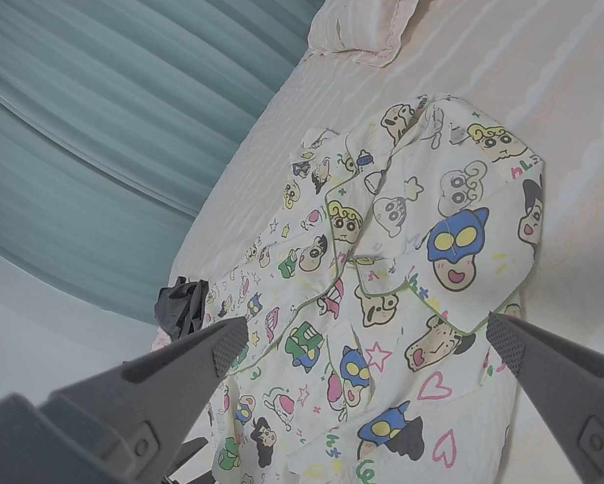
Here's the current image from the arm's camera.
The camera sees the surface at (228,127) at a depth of 150 cm.
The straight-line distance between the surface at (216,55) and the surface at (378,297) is 158 cm.
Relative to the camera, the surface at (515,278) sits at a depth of 12 cm.
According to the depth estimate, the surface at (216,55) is 121 cm from the camera.
